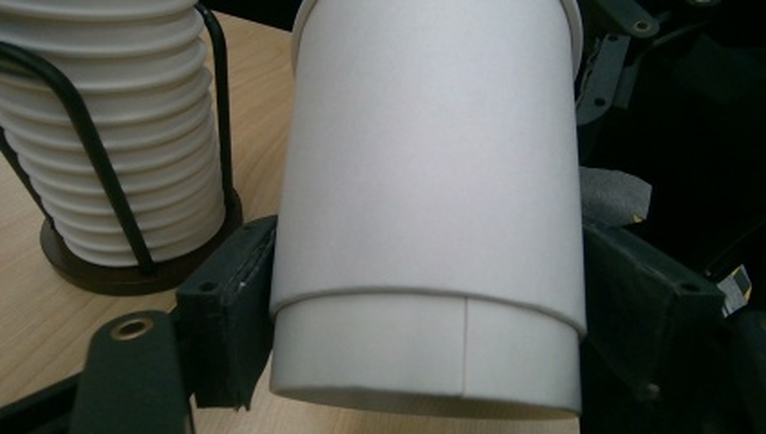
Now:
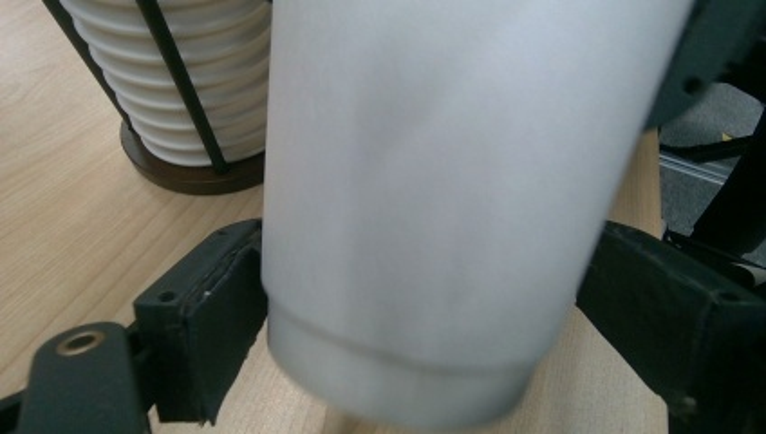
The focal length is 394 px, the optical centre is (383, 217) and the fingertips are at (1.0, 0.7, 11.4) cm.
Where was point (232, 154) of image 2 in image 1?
[160, 254]
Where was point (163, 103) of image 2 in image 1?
[90, 208]
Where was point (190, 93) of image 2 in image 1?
[120, 199]
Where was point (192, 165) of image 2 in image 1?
[116, 266]
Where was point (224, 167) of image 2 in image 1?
[151, 267]
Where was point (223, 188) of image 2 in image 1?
[147, 289]
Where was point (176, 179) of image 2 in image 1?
[96, 281]
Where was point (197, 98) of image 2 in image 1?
[127, 203]
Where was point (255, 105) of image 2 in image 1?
[187, 208]
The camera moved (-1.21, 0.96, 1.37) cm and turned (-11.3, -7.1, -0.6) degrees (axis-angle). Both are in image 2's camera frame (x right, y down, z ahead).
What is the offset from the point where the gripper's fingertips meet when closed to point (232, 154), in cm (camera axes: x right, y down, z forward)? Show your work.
Same point in image 1: (160, 254)
Lens distortion: small
Corrected for the turn = (160, 254) rotated by (11.3, 7.1, 0.6) degrees = (220, 174)
Parallax in y = 174 − 154 = 20 px
Pixels from centre = 174 − 217 = -43 px
Depth = (focal length × move down − pixels from centre × move ahead) ÷ parallax = (394 × 0.96 − (-43) × 1.37) ÷ 20 = (378.24 − (-58.91)) ÷ 20 = 437.15 ÷ 20 = 21.9 cm
Right of the camera = (x − centre x) × depth ÷ focal length = (232 − 383) × 21.9 ÷ 394 = -8.4 cm
Down from the camera = (y − centre y) × depth ÷ focal length = (154 − 217) × 21.9 ÷ 394 = -3.5 cm
Offset = (right, down, depth) − fingertips = (-8.4, -3.5, 21.9) − (1.0, 0.7, 11.4) = (-9.4, -4.2, 10.5) cm
Would the fingertips close on that exact spot? no
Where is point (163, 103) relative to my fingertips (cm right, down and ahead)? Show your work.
Same point in image 1: (90, 208)
Lens distortion: small
Corrected for the turn = (90, 208) rotated by (11.3, 7.1, 0.6) degrees = (155, 130)
Parallax in y = 130 − 103 = 27 px
Pixels from centre = 130 − 217 = -87 px
Depth = (focal length × move down − pixels from centre × move ahead) ÷ parallax = (394 × 0.96 − (-87) × 1.37) ÷ 27 = (378.24 − (-119.19)) ÷ 27 = 497.43 ÷ 27 = 18.4 cm
Right of the camera = (x − centre x) × depth ÷ focal length = (163 − 383) × 18.4 ÷ 394 = -10.3 cm
Down from the camera = (y − centre y) × depth ÷ focal length = (103 − 217) × 18.4 ÷ 394 = -5.3 cm
Offset = (right, down, depth) − fingertips = (-10.3, -5.3, 18.4) − (1.0, 0.7, 11.4) = (-11.3, -6.0, 7.0) cm
Would the fingertips close on that exact spot? no
